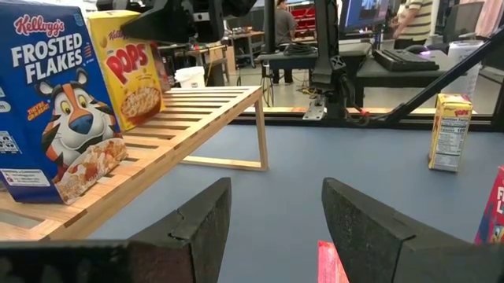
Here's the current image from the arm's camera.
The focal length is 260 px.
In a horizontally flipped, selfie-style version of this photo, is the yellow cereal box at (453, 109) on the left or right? left
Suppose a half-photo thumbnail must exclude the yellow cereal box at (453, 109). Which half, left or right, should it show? left
